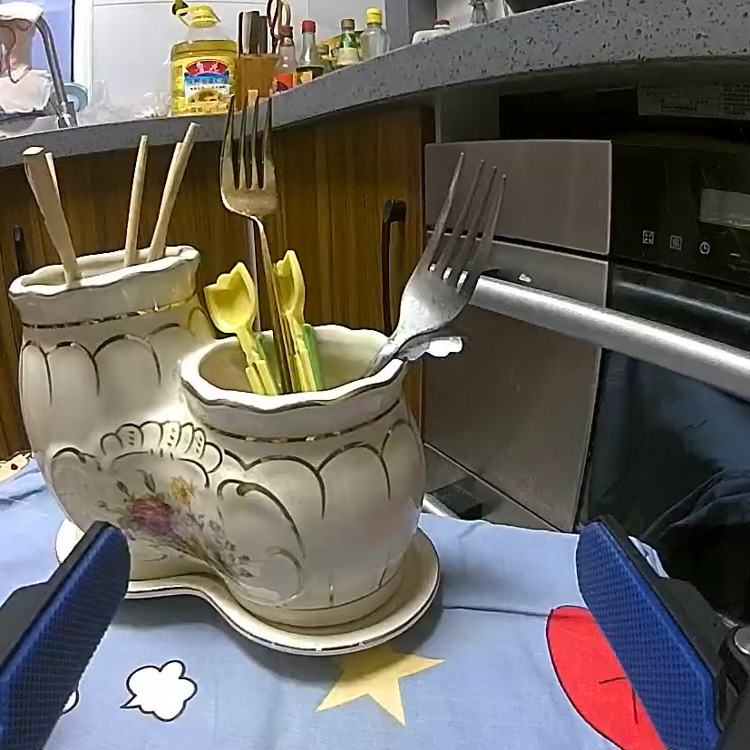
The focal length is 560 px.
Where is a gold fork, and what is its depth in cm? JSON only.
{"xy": [246, 181], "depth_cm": 24.5}
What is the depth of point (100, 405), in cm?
18.9
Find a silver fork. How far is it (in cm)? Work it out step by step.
Position in the image: (452, 259)
Edge pixels: (417, 263), (474, 288)
Span in the image = sqrt((474 - 417)^2 + (288 - 263)^2) = 62 px
Actual span: about 2.2 cm
Depth = focal length * actual span / span in the image = 560 * 2.2 / 62 = 19.9 cm
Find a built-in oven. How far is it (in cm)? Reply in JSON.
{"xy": [719, 484], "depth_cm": 32.4}
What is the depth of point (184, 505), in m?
0.192
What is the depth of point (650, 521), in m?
0.359
